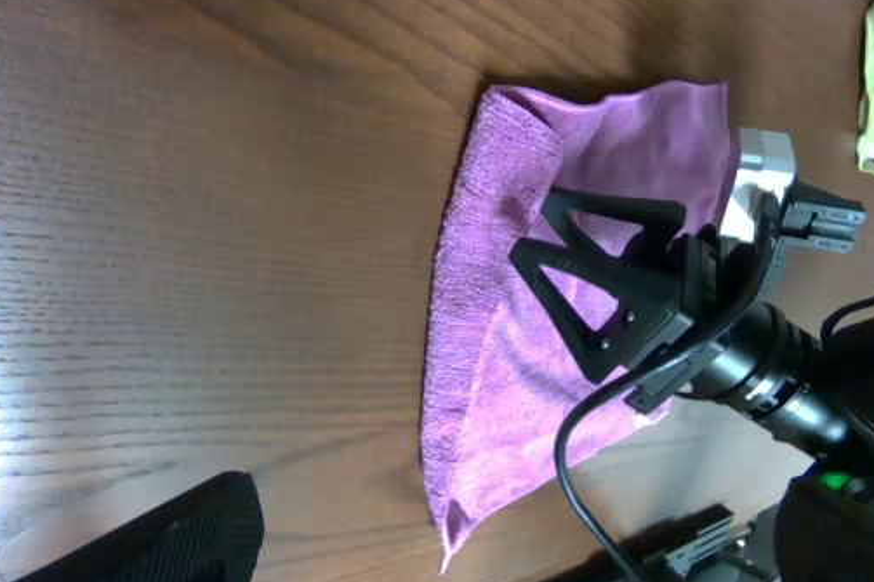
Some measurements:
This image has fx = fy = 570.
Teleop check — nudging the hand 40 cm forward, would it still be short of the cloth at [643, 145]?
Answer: no
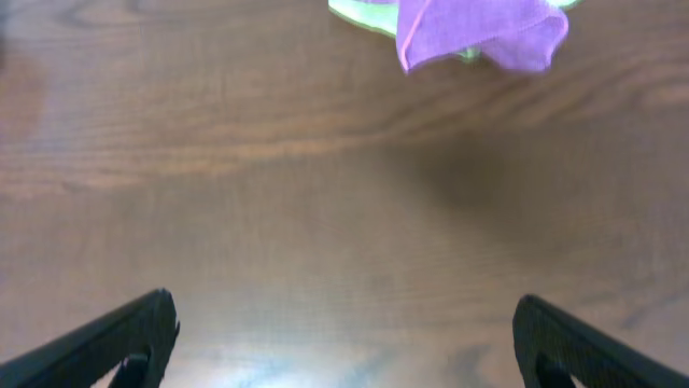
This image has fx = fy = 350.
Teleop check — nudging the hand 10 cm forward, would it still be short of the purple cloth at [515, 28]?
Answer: yes
